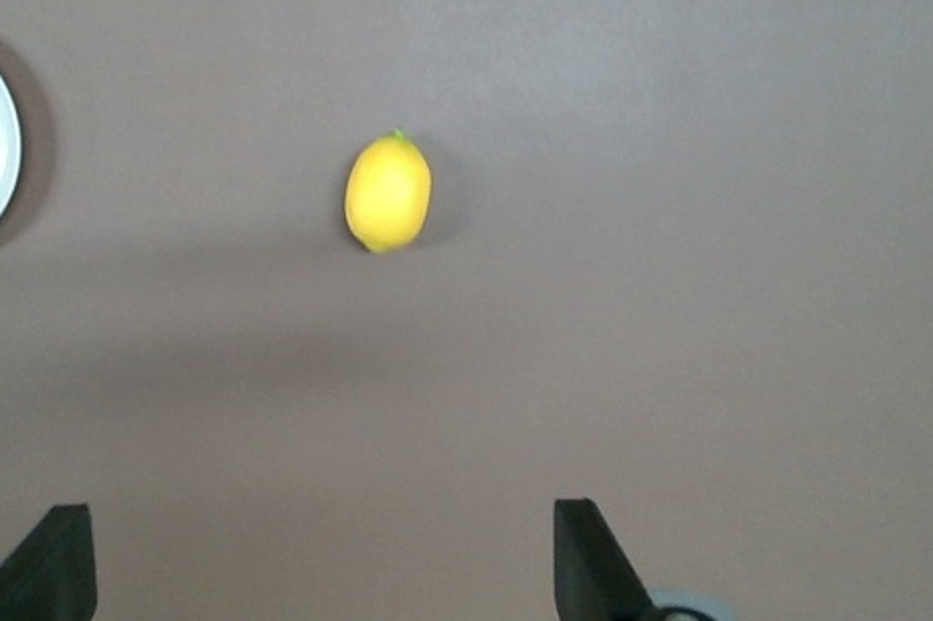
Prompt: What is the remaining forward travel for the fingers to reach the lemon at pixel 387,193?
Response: 40.2 cm

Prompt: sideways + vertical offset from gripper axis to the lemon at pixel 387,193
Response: 2.2 cm right; 3.8 cm up

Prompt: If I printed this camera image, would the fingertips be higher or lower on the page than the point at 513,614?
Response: higher

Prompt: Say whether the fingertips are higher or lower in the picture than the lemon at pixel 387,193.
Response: lower

